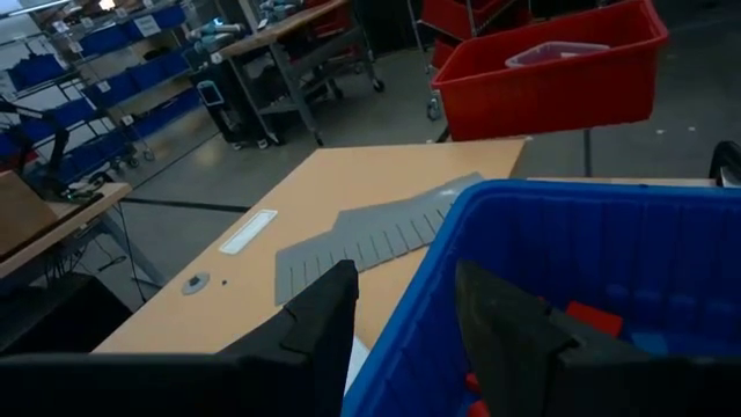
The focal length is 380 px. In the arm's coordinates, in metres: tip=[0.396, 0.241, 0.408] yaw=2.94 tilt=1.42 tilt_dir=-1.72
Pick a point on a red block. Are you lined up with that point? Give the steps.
Red block: at (593, 313)
Where the gripper would land if it went straight down: below the picture
Offset right in the picture ≈ 0.159 m
Offset up in the picture ≈ 0.246 m
Picture right, in the arm's axes = (cos(yaw), sin(yaw)) = (cos(2.94), sin(2.94)) = (-0.980, 0.200)
Picture up, in the arm's axes = (-sin(yaw), cos(yaw)) = (-0.200, -0.980)
Move = offset right * picture right + offset up * picture up = 0.159 * (-0.980, 0.200) + 0.246 * (-0.200, -0.980) = (-0.205, -0.209) m
New position = tip + move = (0.396, 0.241) + (-0.205, -0.209) = (0.191, 0.032) m
Length of the move = sqrt((-0.205)^2 + (-0.209)^2) = 0.293 m
Lined up (within 0.02 m)? 0.293 >= 0.02, so no
